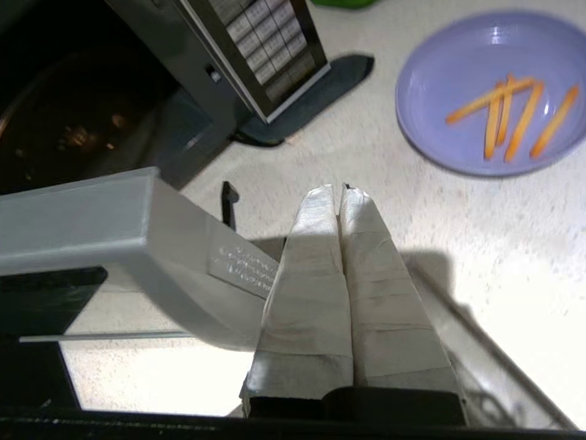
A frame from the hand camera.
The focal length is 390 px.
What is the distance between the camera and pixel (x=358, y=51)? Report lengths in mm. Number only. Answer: 493
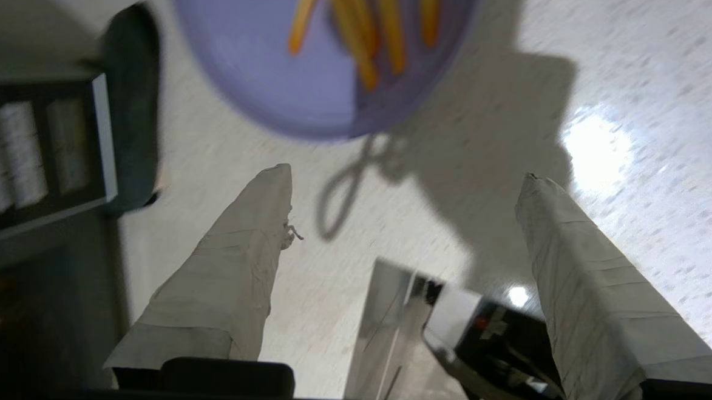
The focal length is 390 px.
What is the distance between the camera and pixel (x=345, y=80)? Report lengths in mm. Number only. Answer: 244
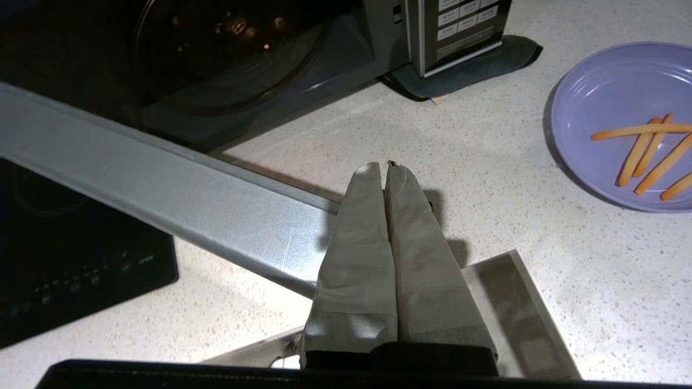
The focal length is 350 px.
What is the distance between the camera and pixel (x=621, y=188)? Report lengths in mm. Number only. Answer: 361
